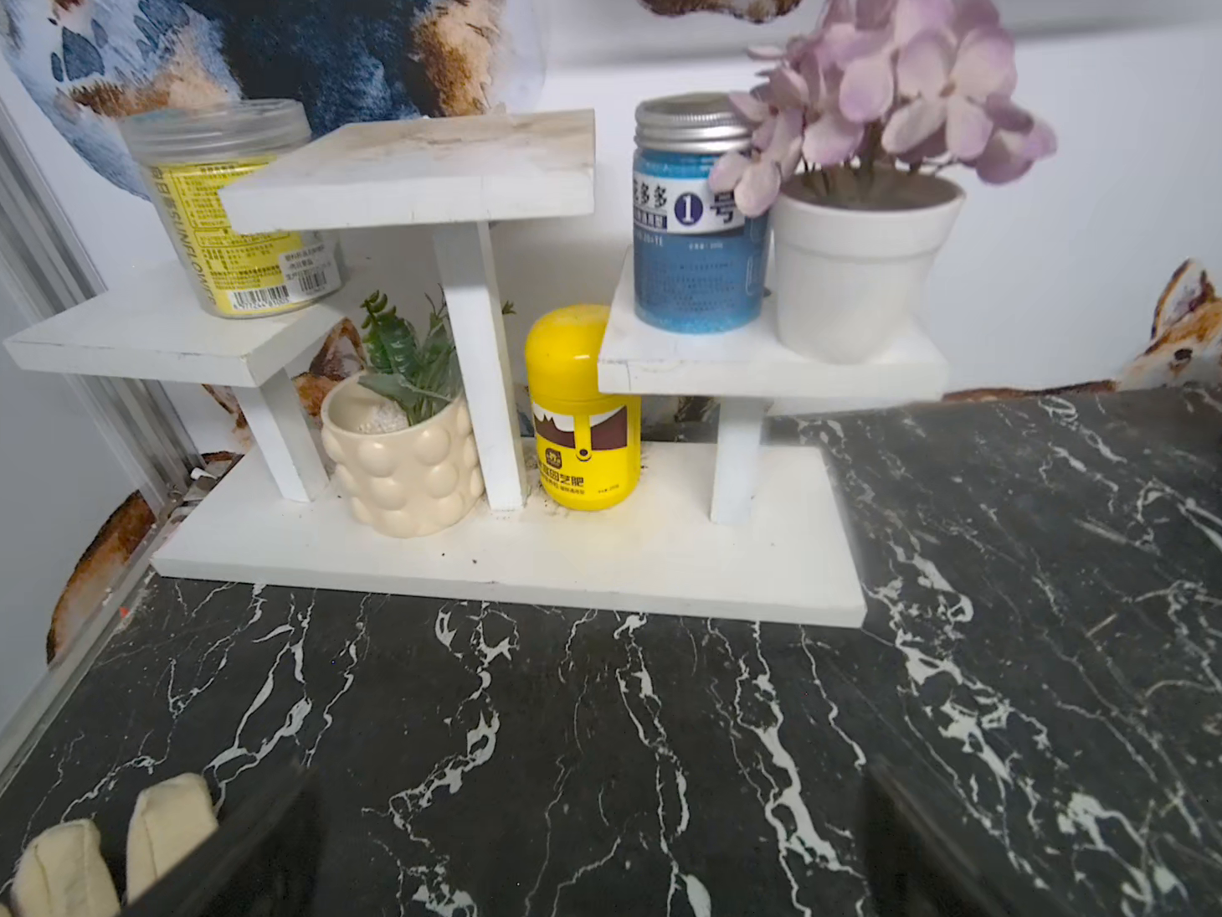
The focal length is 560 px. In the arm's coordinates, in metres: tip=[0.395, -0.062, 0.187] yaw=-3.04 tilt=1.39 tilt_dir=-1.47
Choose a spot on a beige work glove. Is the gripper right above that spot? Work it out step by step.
Beige work glove: at (63, 878)
Where the gripper would land: below the image
Offset right in the image ≈ -0.233 m
Offset up in the image ≈ 0.050 m
Image right, in the arm's axes = (cos(yaw), sin(yaw)) = (cos(-3.04), sin(-3.04)) = (-0.995, -0.101)
Image up, in the arm's axes = (-sin(yaw), cos(yaw)) = (0.101, -0.995)
Move = offset right × image right + offset up × image up = -0.233 × (-0.995, -0.101) + 0.050 × (0.101, -0.995) = (0.237, -0.026) m
Goal = tip + move = (0.395, -0.062) + (0.237, -0.026) = (0.632, -0.088) m
Distance to move = √(0.237² + (-0.026)²) = 0.238 m
Lined up (within 0.02 m)? 0.238 ≥ 0.02, so no
